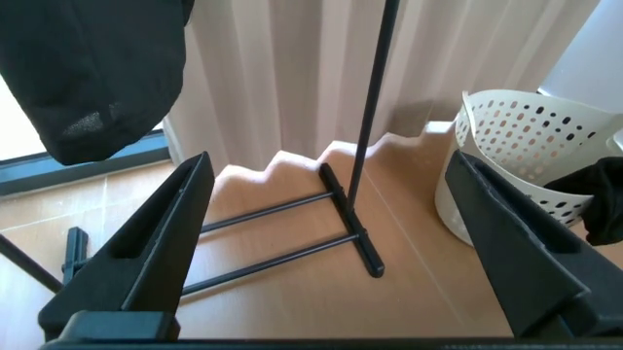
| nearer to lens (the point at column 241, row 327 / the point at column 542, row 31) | The point at column 241, row 327 |
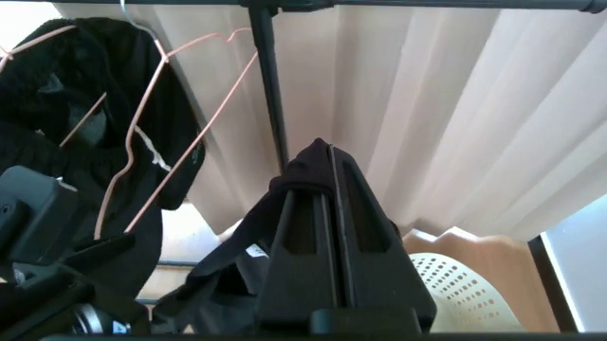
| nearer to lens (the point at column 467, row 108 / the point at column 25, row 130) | The point at column 25, row 130 |
